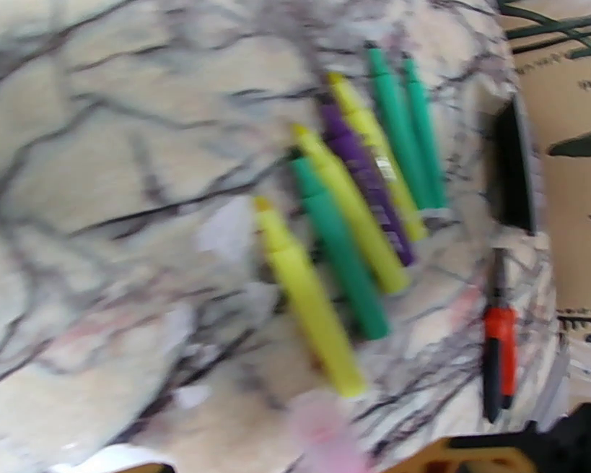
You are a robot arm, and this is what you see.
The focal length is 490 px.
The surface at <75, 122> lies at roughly sixteen centimetres from the camera.
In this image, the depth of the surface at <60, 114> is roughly sixteen centimetres.
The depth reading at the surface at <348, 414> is twenty-six centimetres.
